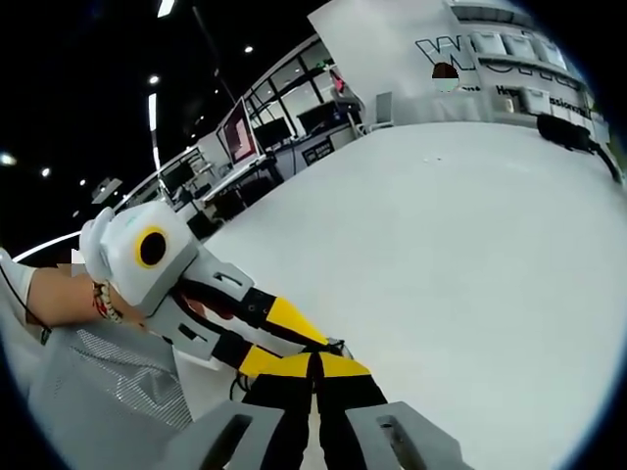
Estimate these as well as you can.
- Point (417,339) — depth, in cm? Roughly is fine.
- 13 centimeters
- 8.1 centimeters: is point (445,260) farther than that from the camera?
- yes
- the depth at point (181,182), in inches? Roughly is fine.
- 108 inches
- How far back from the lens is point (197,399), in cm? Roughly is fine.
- 15 centimeters
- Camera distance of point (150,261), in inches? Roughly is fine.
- 4 inches
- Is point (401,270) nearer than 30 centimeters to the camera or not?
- yes
